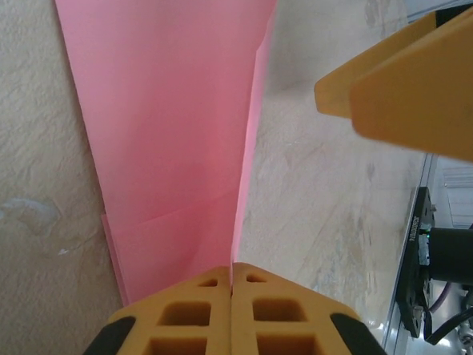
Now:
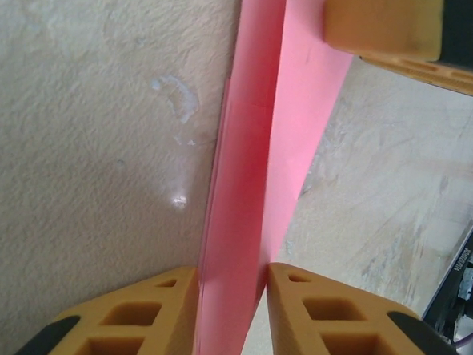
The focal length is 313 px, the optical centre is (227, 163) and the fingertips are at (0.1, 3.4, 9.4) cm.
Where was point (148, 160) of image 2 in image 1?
[12, 291]
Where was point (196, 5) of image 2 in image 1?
[25, 121]
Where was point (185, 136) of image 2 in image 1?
[52, 248]
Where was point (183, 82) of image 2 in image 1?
[33, 198]
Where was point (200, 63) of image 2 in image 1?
[48, 173]
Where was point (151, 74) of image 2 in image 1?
out of view
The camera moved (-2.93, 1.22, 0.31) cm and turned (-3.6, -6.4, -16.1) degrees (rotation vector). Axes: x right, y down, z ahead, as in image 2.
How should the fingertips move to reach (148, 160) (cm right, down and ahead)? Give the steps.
Match in image 1: (12, 291)
Lens distortion: small
Without the rotation = (12, 291) rotated by (3.6, 6.4, 16.1) degrees = (41, 207)
Parallax in x = 41 - 148 = -107 px
Pixels from centre = 41 - 227 = -186 px
Depth = (focal length · move right - pixels from centre · move ahead) / parallax = (313 · (-2.93) - (-186) · 0.31) / (-107) = (-917.09 - (-57.66)) / (-107) = -859.43 / (-107) = 8.0 cm
Right of the camera = (x - centre x) · depth / focal length = (148 - 227) · 8.0 / 313 = -2.0 cm
Down from the camera = (y - centre y) · depth / focal length = (160 - 163) · 8.0 / 313 = -0.1 cm
From the fingertips = (right, down, depth) - fingertips = (-2.0, -0.1, 8.0) - (0.1, 3.4, 9.4) = (-2.1, -3.5, -1.4) cm
Between the fingers? no
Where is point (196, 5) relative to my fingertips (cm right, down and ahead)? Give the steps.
Match in image 1: (25, 121)
Lens distortion: small
Without the rotation = (25, 121) rotated by (3.6, 6.4, 16.1) degrees = (89, 57)
Parallax in x = 89 - 196 = -107 px
Pixels from centre = 89 - 227 = -138 px
Depth = (focal length · move right - pixels from centre · move ahead) / parallax = (313 · (-2.93) - (-138) · 0.31) / (-107) = (-917.09 - (-42.78)) / (-107) = -874.31 / (-107) = 8.2 cm
Right of the camera = (x - centre x) · depth / focal length = (196 - 227) · 8.2 / 313 = -0.8 cm
Down from the camera = (y - centre y) · depth / focal length = (5 - 163) · 8.2 / 313 = -4.1 cm
From the fingertips = (right, down, depth) - fingertips = (-0.8, -4.1, 8.2) - (0.1, 3.4, 9.4) = (-0.9, -7.5, -1.2) cm
Between the fingers? no
